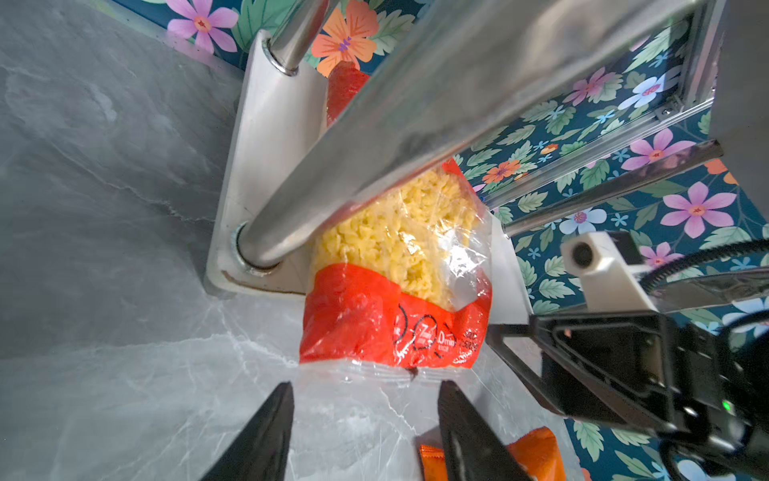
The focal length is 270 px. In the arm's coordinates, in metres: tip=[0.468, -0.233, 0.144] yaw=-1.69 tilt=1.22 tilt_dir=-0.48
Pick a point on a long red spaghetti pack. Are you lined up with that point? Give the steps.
Long red spaghetti pack: pixel (399, 301)
Going straight down, the gripper lands at: (235, 415)
Error right in the picture ≈ 0.023 m
Error up in the picture ≈ 0.041 m
Picture right, in the arm's axes = (cos(yaw), sin(yaw)) = (cos(-1.69), sin(-1.69)) = (-0.119, -0.993)
Picture up, in the arm's axes = (-sin(yaw), cos(yaw)) = (0.993, -0.119)
Move = error right × picture right + error up × picture up = 0.023 × (-0.119, -0.993) + 0.041 × (0.993, -0.119) = (0.038, -0.028) m
New position = tip + move = (0.468, -0.233) + (0.038, -0.028) = (0.506, -0.261) m
Length of the move = √(0.038² + (-0.028)²) = 0.047 m
Lined up (within 0.02 m)? 0.047 ≥ 0.02, so no
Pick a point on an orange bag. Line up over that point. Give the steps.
Orange bag: pixel (535, 451)
Going straight down, the gripper lands at: (235, 415)
Error right in the picture ≈ 0.313 m
Error up in the picture ≈ -0.023 m
Picture right, in the arm's axes = (cos(yaw), sin(yaw)) = (cos(-1.69), sin(-1.69)) = (-0.119, -0.993)
Picture up, in the arm's axes = (-sin(yaw), cos(yaw)) = (0.993, -0.119)
Move = error right × picture right + error up × picture up = 0.313 × (-0.119, -0.993) + (-0.023) × (0.993, -0.119) = (-0.060, -0.308) m
New position = tip + move = (0.468, -0.233) + (-0.060, -0.308) = (0.408, -0.541) m
Length of the move = √((-0.060)² + (-0.308)²) = 0.314 m
Lined up to begin with (within 0.02 m)? 0.314 ≥ 0.02, so no
